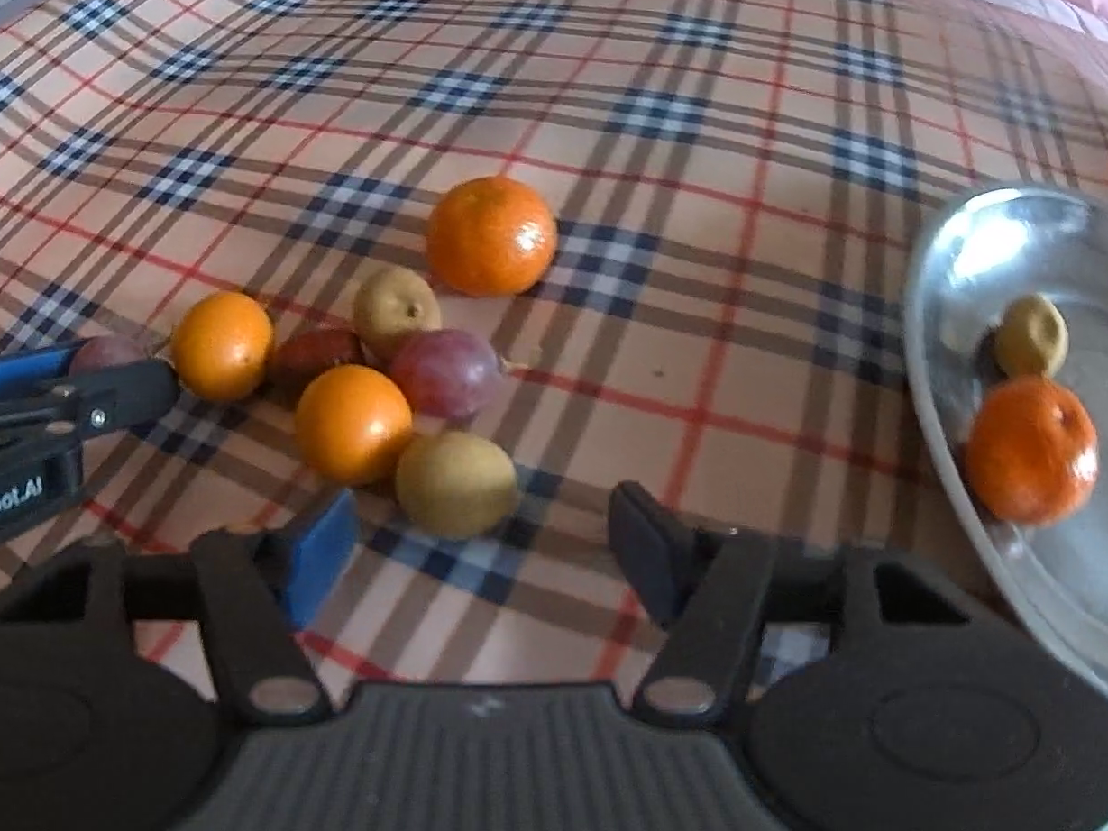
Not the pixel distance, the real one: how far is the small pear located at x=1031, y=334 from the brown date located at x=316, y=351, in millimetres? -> 226
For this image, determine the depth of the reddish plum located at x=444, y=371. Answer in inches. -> 7.1
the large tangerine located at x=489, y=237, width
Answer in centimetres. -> 4.2
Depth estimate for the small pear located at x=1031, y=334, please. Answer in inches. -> 6.4
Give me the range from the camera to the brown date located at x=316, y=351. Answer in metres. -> 0.197
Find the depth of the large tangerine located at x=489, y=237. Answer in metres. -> 0.206
